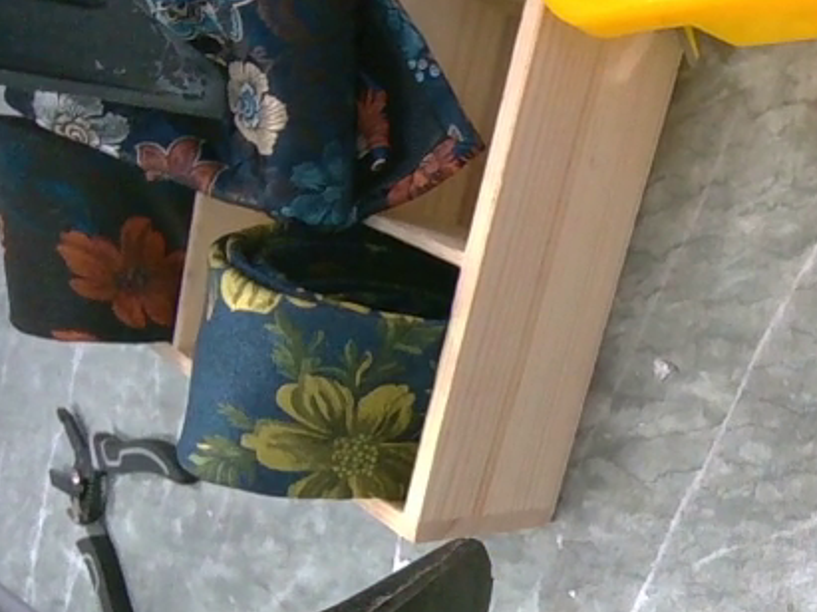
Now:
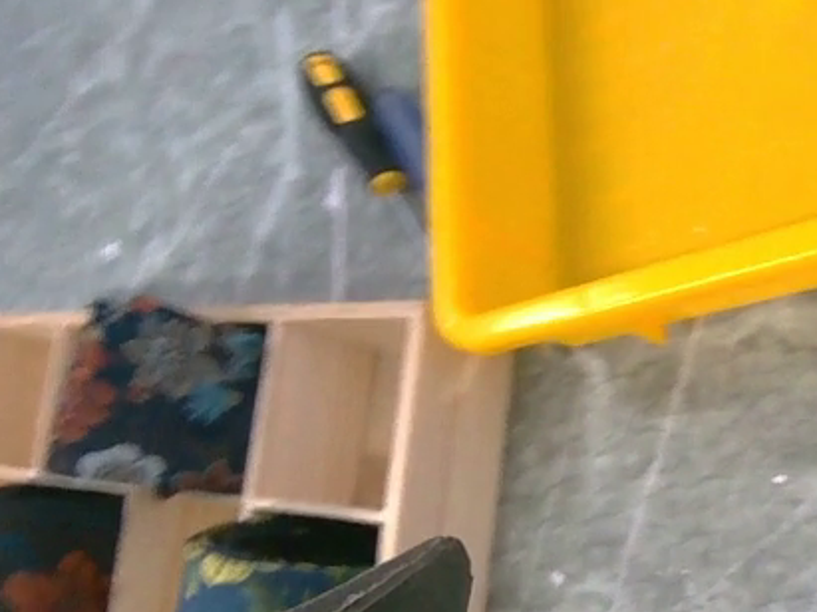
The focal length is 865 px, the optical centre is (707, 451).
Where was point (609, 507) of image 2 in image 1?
[743, 290]
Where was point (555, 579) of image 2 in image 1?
[658, 369]
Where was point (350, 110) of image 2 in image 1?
out of view
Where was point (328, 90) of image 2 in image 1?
out of view
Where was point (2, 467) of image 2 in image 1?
hidden
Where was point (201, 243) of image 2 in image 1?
out of view
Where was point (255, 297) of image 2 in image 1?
out of view
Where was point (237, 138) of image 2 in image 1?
out of view
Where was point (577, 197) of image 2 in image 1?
out of view
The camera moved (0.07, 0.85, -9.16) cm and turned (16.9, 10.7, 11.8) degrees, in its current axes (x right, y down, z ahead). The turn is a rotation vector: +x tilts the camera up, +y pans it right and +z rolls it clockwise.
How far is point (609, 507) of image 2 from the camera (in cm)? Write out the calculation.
Same point in image 1: (743, 290)
Lens distortion: small
Without the rotation = (743, 290) rotated by (-16.9, -10.7, -11.8) degrees = (574, 559)
Shift in y = 559 - 507 = 52 px
Pixels from centre = 559 - 451 = 108 px
Depth = (focal length · move down - pixels from centre · move ahead) / shift = (865 · 0.85 - 108 · (-9.16)) / 52 = (735.25 - (-989.28)) / 52 = 1724.53 / 52 = 33.2 cm
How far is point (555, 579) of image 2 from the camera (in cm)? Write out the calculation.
Same point in image 1: (658, 369)
Lens distortion: small
Without the rotation = (658, 369) rotated by (-16.9, -10.7, -11.8) degrees = (500, 657)
Shift in y = 657 - 579 = 78 px
Pixels from centre = 657 - 451 = 206 px
Depth = (focal length · move down - pixels from centre · move ahead) / shift = (865 · 0.85 - 206 · (-9.16)) / 78 = (735.25 - (-1886.96)) / 78 = 2622.21 / 78 = 33.6 cm
